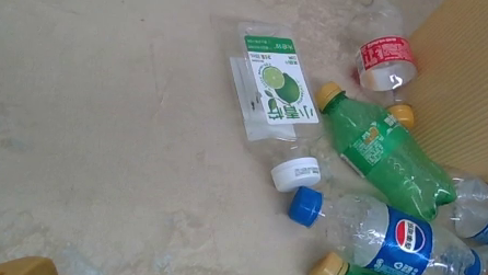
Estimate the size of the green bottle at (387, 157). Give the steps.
Actual size ≈ 15.2 cm
Edge pixels: (320, 89), (435, 205)
Size in pixels = √((435 - 320)² + (205 - 89)²) = 163 px
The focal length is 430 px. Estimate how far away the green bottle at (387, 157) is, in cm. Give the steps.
Distance from the camera = focal length × actual size / size in pixels = 430 × 15.2 / 163 = 40.1 cm
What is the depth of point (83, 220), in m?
0.298
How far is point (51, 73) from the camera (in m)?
0.338
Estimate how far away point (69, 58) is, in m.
0.351
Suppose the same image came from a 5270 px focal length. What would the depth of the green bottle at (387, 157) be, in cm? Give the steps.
Distance from the camera = focal length × actual size / size in pixels = 5270 × 15.2 / 163 = 491.4 cm
